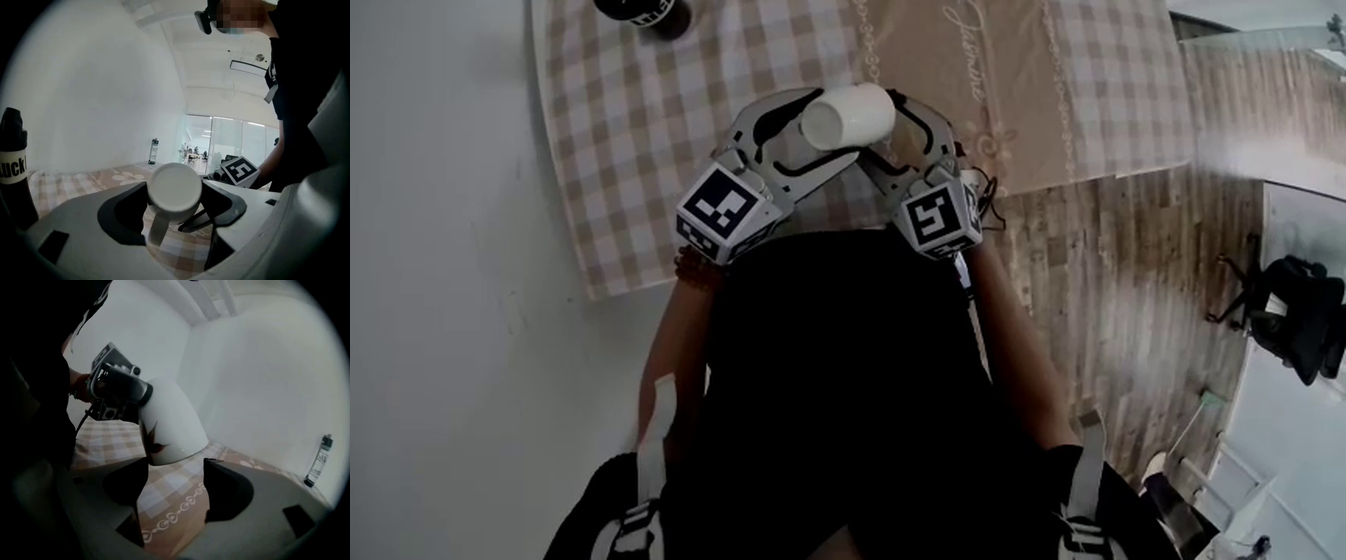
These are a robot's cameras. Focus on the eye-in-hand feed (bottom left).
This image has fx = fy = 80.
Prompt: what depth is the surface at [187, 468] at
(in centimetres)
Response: 21.5 cm

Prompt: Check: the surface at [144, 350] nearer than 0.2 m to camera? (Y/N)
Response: N

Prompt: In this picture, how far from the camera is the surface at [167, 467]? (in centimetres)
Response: 20.2 cm

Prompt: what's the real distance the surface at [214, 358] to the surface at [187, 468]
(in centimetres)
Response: 72.3 cm

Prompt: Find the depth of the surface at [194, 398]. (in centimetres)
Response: 62.8 cm

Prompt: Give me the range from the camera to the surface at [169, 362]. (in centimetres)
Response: 66.5 cm

